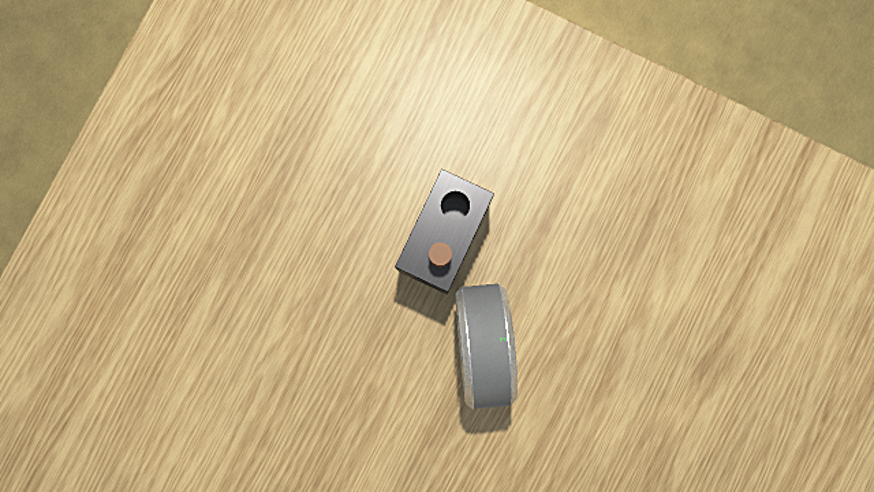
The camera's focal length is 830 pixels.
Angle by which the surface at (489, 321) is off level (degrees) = 23
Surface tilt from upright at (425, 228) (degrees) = 90
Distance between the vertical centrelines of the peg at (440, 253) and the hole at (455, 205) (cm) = 3.6
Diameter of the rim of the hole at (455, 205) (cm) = 2.0
